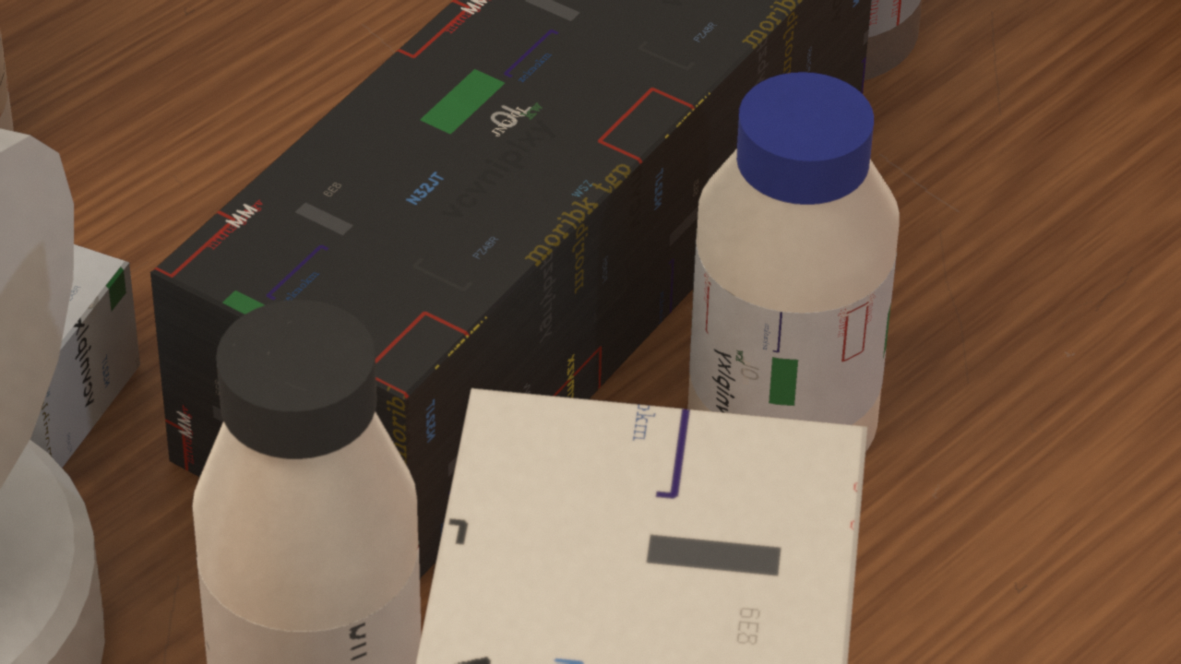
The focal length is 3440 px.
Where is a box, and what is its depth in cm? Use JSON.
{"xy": [493, 207], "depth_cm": 78.7}
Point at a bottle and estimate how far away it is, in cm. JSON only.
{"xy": [304, 500], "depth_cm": 65.6}
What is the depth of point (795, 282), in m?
0.768
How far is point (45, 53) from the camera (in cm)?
92.2
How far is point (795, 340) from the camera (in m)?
0.780
